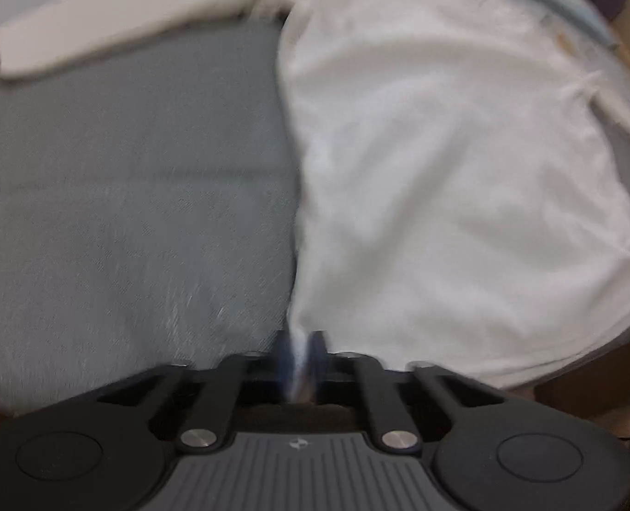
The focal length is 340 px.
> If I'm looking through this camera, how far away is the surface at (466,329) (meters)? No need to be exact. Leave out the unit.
0.20
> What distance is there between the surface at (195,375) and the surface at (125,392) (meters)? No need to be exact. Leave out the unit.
0.02
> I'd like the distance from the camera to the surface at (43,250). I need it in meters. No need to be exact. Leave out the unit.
0.16
